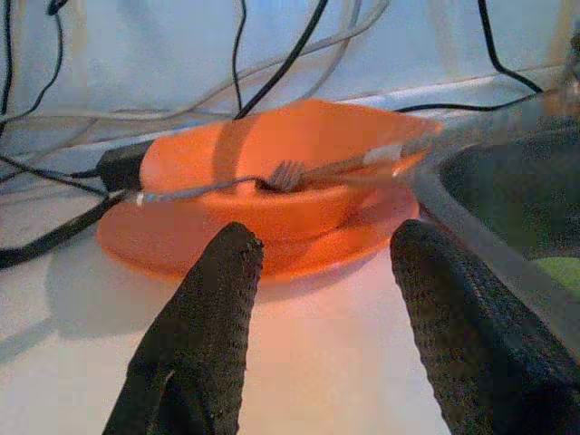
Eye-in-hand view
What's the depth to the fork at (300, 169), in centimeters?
About 29.5 centimeters.
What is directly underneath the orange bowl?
An orange plate
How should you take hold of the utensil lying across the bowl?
Grip it gently by its handle and lift it straight up so the bowl doesn't tip.
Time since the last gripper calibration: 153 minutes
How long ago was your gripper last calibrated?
Your gripper was last calibrated 153 minutes ago.
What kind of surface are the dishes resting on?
A plain white surface
